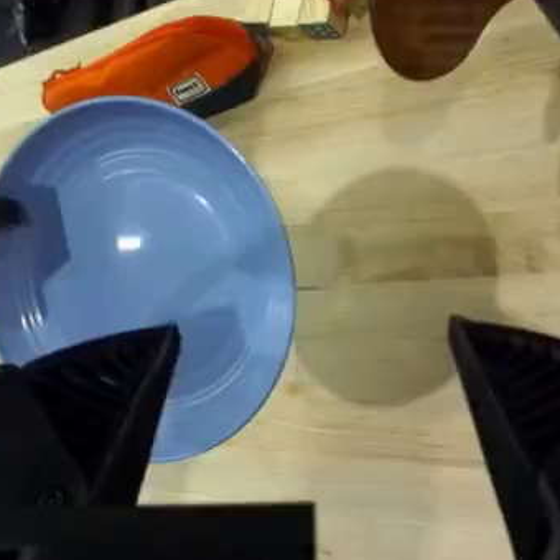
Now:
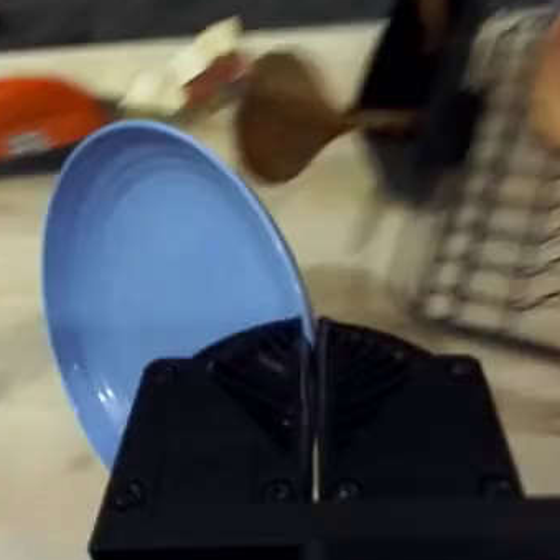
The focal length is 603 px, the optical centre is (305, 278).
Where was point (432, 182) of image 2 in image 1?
out of view
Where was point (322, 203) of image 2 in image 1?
[503, 89]
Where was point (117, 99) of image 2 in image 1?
[265, 23]
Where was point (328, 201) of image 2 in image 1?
[511, 85]
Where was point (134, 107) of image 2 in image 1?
[282, 28]
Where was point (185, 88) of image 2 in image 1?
out of view
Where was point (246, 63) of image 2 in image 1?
out of view
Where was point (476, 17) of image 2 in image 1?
out of view
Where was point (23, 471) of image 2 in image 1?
hidden
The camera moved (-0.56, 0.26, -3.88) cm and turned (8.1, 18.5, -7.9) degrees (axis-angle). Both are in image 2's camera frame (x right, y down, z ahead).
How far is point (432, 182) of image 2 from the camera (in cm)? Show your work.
Same point in image 1: out of view, so can't triangulate
Depth ≈ 47.1 cm
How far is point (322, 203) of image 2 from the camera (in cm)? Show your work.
Same point in image 1: (503, 89)
Lens distortion: small
With the camera's turn undone = (503, 89) rotated by (-8.1, -18.5, 7.9) degrees = (315, 201)
Disparity in x = 315 - 322 = -7 px, too small to triangulate
Depth ≈ 52.7 cm
